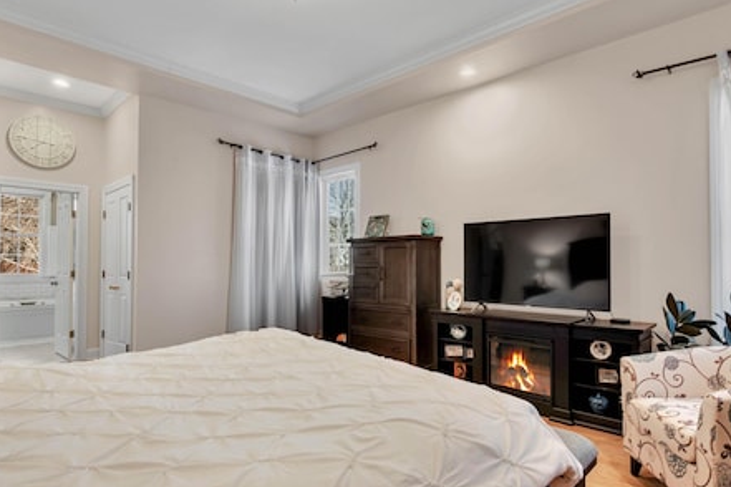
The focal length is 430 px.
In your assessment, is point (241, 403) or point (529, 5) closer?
point (241, 403)

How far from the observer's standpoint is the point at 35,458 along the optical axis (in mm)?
1049

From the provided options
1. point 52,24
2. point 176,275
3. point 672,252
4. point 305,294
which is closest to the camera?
point 672,252

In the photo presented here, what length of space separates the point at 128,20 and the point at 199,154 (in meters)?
1.53

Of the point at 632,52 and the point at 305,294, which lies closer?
the point at 632,52

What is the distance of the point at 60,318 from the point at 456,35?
18.9 ft

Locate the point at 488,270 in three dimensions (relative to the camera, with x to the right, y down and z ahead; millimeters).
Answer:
(1069, 246, 3639)

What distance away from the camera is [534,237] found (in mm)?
3350

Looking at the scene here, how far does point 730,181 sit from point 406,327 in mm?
2663

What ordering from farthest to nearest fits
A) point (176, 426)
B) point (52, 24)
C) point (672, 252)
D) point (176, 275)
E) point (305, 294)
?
point (305, 294) > point (176, 275) > point (52, 24) > point (672, 252) > point (176, 426)

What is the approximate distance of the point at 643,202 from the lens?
3003 mm

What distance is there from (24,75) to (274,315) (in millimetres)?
3356

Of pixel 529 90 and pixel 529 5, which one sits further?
pixel 529 90

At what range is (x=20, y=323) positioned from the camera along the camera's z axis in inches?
255

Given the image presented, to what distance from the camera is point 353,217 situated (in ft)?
17.0

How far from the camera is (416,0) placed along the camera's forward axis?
3.05m

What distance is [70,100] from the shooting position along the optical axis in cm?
515

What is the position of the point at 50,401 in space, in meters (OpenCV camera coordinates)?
(-1.04, 0.53, 1.46)

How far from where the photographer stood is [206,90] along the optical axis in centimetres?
428

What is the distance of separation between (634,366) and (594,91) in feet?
7.08

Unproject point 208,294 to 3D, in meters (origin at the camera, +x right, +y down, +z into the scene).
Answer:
(-1.66, 0.56, 4.66)

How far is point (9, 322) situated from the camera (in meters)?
6.38

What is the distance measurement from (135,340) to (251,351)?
264cm
